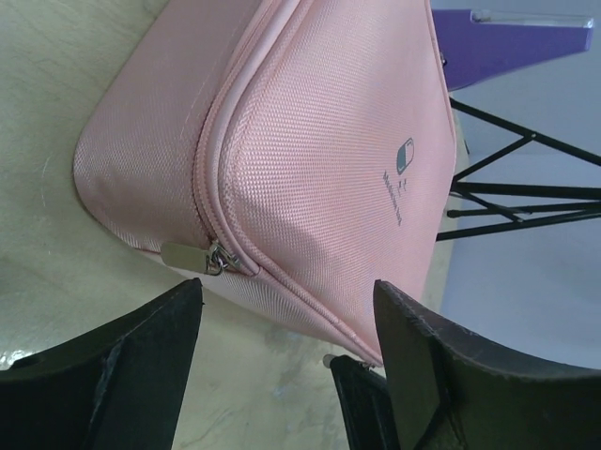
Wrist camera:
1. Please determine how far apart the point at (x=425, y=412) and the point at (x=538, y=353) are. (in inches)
31 in
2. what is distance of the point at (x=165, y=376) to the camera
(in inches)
4 in
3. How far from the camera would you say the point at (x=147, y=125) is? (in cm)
14 cm
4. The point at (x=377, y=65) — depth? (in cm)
19 cm
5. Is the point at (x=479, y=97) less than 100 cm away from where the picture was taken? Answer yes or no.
yes
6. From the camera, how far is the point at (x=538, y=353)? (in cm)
71 cm
